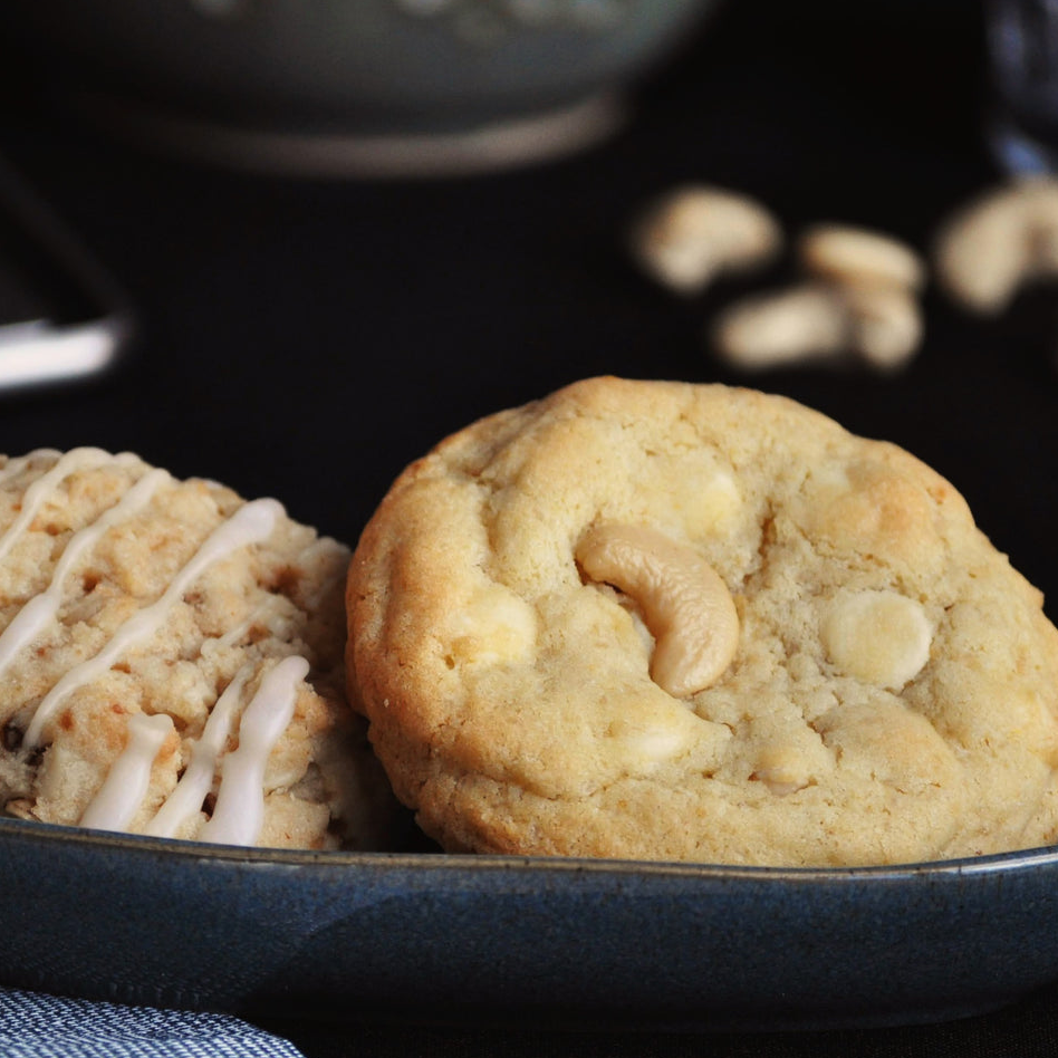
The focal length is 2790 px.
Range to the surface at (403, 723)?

29.0 centimeters

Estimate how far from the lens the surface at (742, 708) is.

29.7 centimeters

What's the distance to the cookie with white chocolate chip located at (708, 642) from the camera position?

29.9 centimeters

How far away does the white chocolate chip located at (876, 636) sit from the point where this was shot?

30.2 centimeters

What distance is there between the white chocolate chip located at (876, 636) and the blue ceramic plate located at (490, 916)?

5.6 centimeters

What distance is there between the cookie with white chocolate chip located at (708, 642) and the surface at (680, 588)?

0.7 centimeters

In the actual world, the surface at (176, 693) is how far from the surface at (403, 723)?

2.6 centimeters

